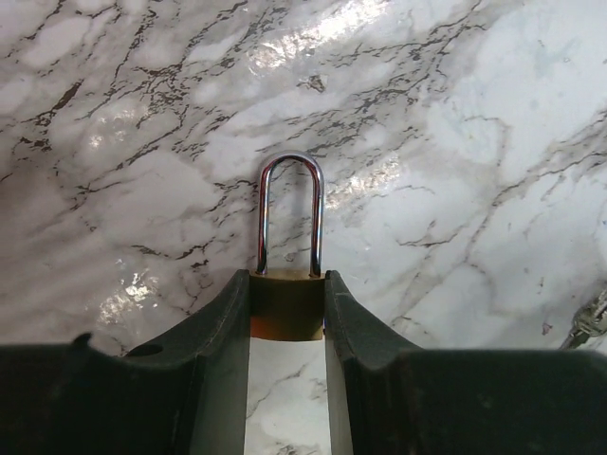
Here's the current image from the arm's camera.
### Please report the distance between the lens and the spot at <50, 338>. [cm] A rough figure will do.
15cm.

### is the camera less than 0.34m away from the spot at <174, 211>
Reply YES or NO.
YES.

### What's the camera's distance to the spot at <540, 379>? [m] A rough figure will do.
0.03m.

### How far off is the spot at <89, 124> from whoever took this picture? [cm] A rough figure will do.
13cm.

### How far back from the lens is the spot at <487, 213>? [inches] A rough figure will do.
7in.

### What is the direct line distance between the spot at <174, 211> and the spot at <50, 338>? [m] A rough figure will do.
0.07m.

